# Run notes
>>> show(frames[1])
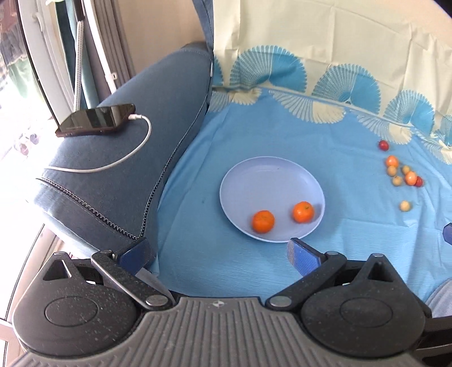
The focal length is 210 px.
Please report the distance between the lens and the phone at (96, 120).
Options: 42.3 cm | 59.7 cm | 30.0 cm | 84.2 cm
30.0 cm
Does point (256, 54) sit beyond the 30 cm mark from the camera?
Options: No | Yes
Yes
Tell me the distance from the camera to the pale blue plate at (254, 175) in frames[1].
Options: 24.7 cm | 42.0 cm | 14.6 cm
42.0 cm
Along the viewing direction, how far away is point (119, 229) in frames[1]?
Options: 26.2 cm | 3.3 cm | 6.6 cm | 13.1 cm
26.2 cm
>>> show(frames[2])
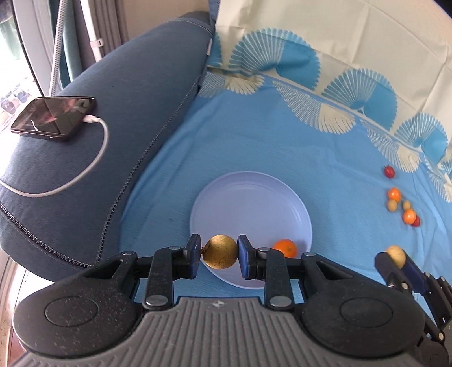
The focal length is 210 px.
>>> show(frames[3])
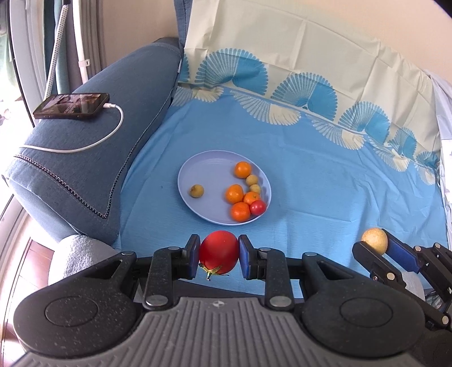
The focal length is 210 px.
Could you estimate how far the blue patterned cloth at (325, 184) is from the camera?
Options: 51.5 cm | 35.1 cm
51.5 cm
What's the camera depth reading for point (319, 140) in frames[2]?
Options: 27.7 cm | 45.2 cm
45.2 cm
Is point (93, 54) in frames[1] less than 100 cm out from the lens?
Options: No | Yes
Yes
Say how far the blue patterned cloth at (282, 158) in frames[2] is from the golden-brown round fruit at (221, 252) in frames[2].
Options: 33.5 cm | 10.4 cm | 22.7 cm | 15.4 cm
33.5 cm
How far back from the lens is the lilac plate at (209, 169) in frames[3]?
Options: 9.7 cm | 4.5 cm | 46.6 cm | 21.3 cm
46.6 cm
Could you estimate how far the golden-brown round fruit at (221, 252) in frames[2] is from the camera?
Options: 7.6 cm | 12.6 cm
12.6 cm
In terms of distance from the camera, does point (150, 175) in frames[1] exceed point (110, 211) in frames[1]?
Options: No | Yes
Yes
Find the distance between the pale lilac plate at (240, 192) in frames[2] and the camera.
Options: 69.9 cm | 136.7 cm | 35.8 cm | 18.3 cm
35.8 cm
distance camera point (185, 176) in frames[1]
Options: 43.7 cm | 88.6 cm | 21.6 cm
43.7 cm
